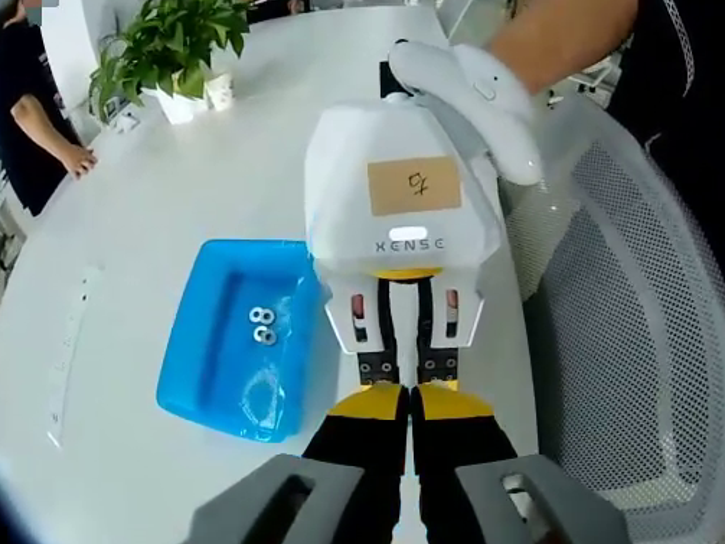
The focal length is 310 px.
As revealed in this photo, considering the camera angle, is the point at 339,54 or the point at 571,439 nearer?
the point at 571,439

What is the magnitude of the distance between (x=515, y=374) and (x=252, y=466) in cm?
24.3

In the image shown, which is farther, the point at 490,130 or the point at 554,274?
the point at 554,274

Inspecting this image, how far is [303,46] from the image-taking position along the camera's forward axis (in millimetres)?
758

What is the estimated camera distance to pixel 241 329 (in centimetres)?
28.0

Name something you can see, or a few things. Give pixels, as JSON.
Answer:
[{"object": "mesh chair", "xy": [634, 332]}]

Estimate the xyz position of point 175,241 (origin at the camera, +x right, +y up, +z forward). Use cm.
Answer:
(-25.5, 3.5, 35.5)

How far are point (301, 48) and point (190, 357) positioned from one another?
0.91 m

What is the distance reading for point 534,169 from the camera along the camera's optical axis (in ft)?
0.26

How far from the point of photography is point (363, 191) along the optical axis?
82mm

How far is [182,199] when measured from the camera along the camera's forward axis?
398mm

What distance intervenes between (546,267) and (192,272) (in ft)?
1.19

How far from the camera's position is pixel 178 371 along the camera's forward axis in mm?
226

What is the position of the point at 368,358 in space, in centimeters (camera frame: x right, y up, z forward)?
(0.2, -4.8, 16.7)

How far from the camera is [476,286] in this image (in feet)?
0.49

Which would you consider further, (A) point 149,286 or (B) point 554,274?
(A) point 149,286

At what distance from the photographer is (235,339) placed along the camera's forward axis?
27.5 centimetres

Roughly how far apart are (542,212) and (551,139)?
0.09m
